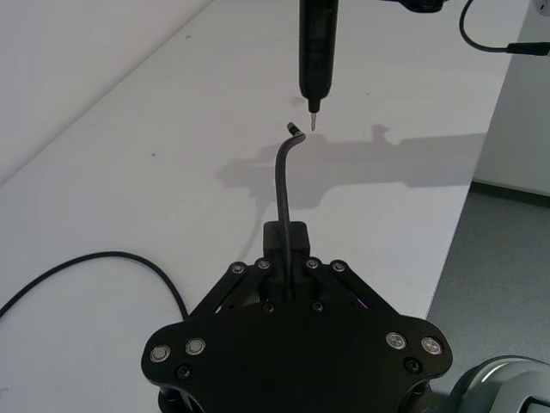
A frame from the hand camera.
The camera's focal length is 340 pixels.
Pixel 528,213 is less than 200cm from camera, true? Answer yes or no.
Yes.

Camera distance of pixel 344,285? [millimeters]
138

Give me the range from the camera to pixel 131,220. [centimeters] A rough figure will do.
35

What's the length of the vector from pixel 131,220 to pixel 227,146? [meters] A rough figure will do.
0.14

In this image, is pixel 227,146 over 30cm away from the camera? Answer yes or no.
Yes.

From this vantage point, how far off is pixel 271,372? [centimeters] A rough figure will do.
9

